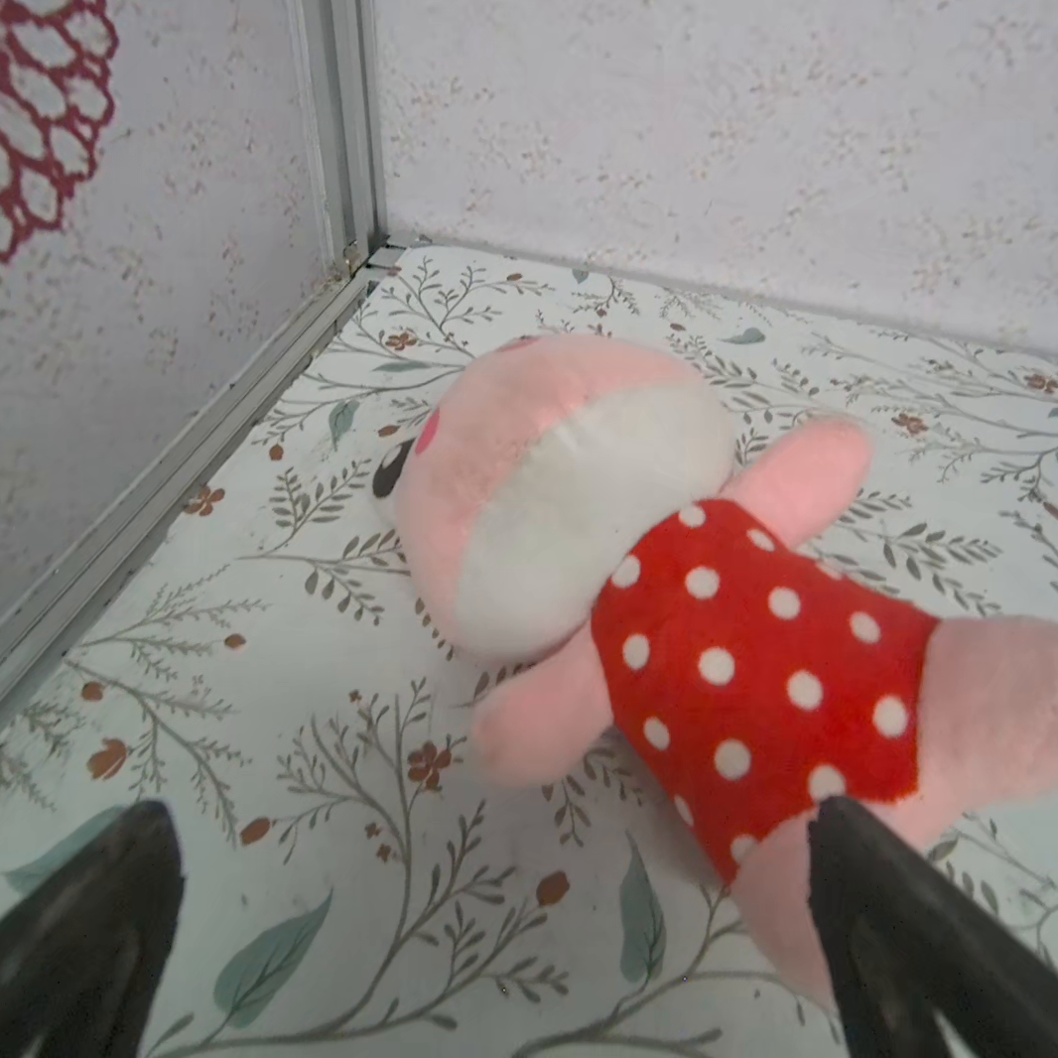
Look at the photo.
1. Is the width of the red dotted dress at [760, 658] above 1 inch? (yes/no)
Yes.
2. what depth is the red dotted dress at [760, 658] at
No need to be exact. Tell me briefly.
It's 6 inches away.
